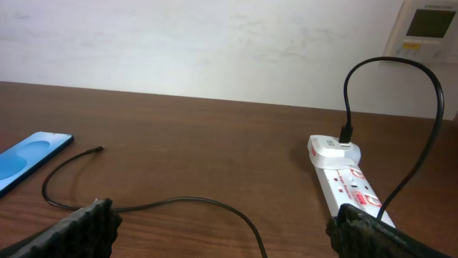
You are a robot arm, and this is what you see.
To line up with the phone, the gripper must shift left.
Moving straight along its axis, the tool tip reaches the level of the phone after 23 centimeters.
